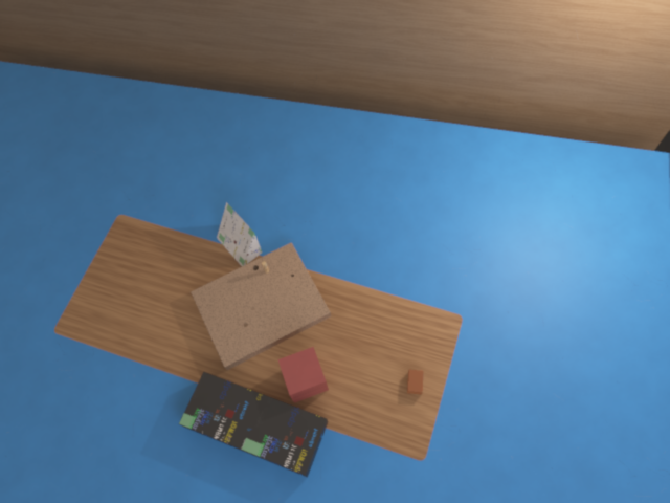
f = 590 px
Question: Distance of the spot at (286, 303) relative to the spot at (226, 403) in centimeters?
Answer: 19

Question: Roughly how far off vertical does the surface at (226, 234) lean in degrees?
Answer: 30

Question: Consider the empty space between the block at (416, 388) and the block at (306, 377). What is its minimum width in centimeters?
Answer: 12

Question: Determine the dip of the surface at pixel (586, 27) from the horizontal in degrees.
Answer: 90

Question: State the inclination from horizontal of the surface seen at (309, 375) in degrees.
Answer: 0

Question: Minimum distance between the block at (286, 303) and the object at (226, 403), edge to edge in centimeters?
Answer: 2

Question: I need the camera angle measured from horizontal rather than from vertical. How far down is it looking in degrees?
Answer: 64

